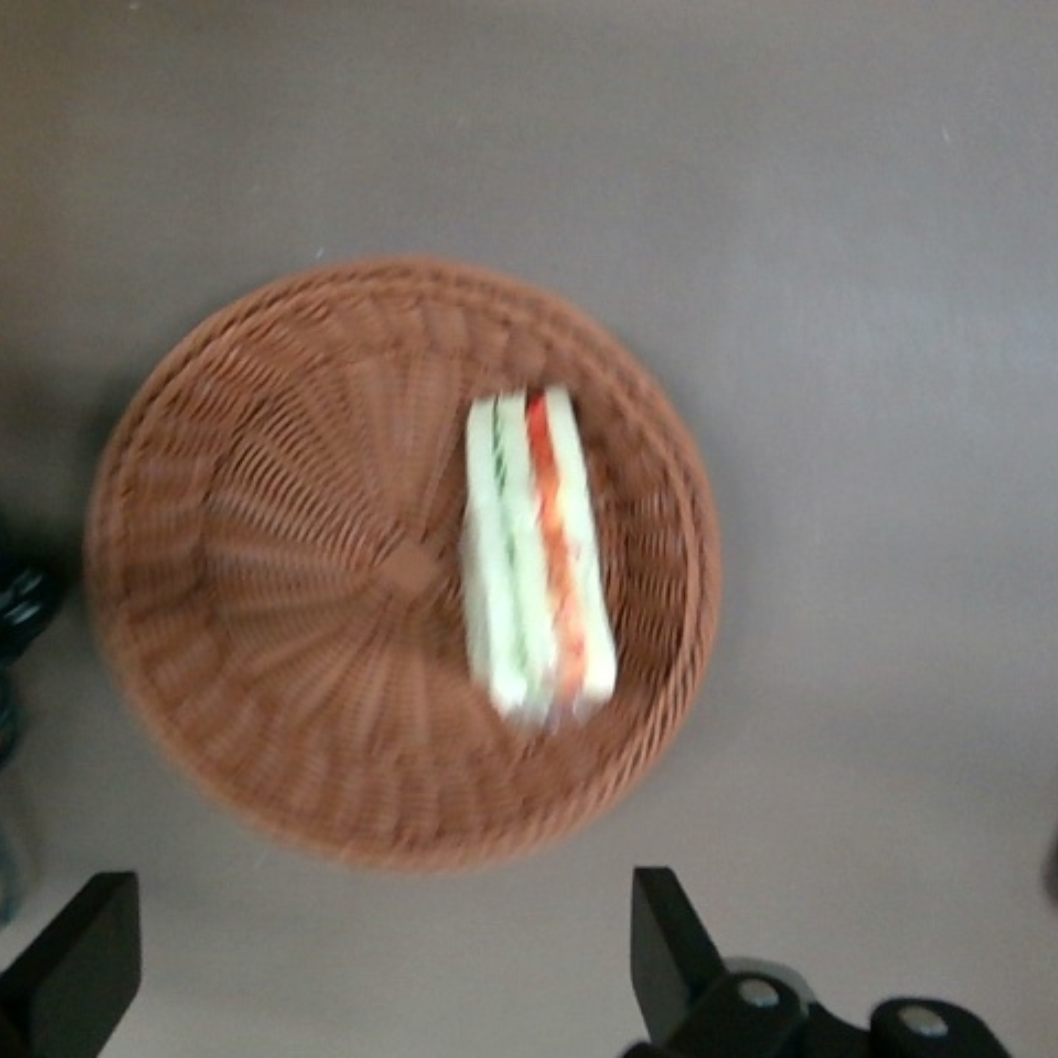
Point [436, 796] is 3.0cm above the tabletop.
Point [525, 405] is 3.0cm above the tabletop.
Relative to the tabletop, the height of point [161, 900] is 0.0cm.
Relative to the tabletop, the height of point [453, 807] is 3.5cm.
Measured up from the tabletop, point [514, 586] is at 9.2cm.
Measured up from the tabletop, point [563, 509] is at 7.2cm.
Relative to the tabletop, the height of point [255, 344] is 3.9cm.
